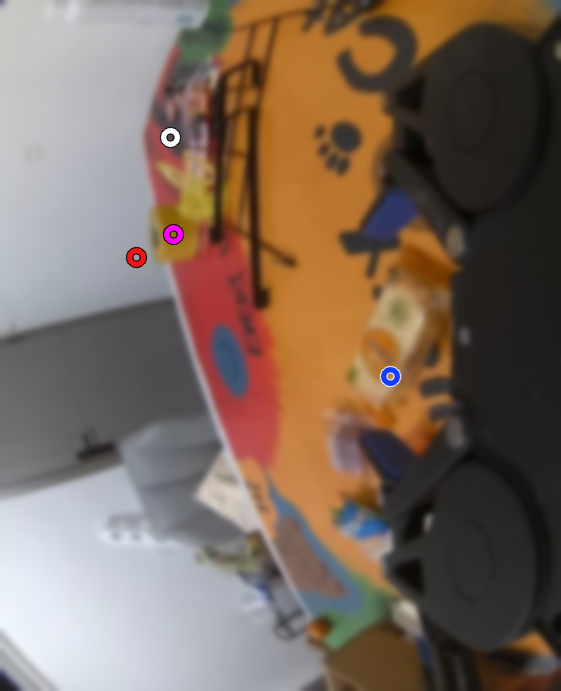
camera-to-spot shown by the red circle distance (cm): 127
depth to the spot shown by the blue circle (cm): 18
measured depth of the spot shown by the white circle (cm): 43
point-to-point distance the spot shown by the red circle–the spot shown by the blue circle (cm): 134
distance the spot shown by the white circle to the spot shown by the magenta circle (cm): 21
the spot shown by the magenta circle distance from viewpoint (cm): 38
